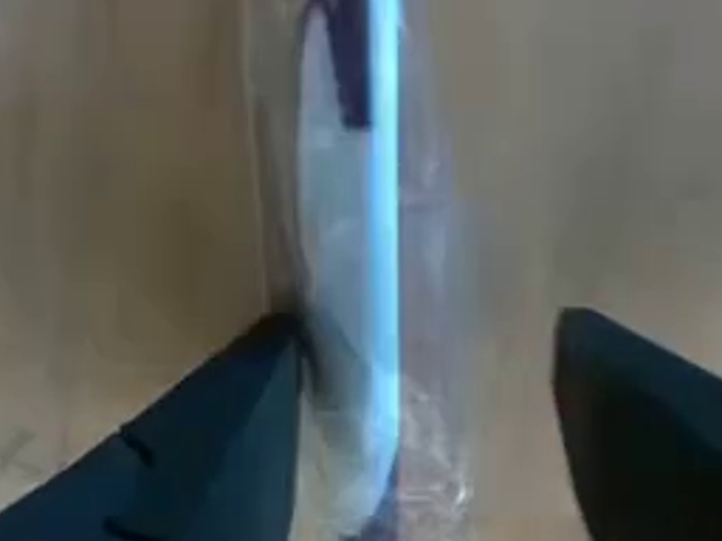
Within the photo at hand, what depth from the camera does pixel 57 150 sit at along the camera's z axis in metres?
0.093

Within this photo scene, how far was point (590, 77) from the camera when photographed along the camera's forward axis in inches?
4.07

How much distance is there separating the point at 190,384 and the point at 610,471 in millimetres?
42

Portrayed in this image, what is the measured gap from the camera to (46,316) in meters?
0.100

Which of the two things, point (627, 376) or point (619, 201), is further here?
point (619, 201)

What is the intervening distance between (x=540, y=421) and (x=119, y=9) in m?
0.071

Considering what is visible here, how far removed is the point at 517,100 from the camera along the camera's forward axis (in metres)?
0.103

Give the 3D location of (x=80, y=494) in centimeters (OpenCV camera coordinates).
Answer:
(-2.0, 1.6, 6.5)

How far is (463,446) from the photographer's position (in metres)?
0.118

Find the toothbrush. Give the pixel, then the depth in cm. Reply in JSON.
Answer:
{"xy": [359, 128], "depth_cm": 9.5}

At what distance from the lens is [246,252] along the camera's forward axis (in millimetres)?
100

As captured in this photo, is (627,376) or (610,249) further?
(610,249)

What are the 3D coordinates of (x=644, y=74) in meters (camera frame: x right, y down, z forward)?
(0.033, -0.023, 0.104)

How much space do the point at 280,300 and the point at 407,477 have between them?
0.099ft

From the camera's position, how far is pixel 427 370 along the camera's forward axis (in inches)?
4.43

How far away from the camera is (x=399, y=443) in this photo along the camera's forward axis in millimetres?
115

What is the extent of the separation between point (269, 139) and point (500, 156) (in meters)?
0.027
